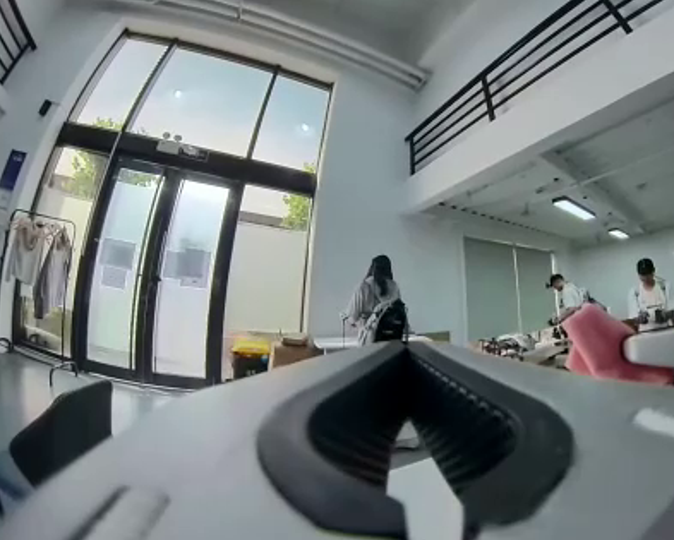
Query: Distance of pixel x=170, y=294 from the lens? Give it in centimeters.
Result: The depth is 264.9 cm.
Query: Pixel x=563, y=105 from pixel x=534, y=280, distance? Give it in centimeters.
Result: approx 389.0 cm
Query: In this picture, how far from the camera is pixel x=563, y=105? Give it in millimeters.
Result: Close to 1133 mm.
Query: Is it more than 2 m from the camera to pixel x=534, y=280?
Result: yes
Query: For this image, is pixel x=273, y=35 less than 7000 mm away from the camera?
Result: yes
